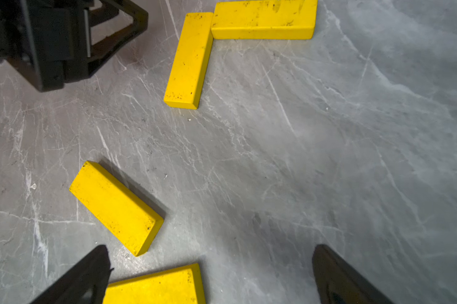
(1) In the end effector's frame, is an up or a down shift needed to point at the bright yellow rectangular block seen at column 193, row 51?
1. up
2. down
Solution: 1. up
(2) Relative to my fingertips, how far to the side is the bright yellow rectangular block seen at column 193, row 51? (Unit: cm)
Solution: left: 1.8cm
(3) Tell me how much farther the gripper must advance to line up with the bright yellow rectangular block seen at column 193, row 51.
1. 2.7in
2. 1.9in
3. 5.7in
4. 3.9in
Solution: 3. 5.7in
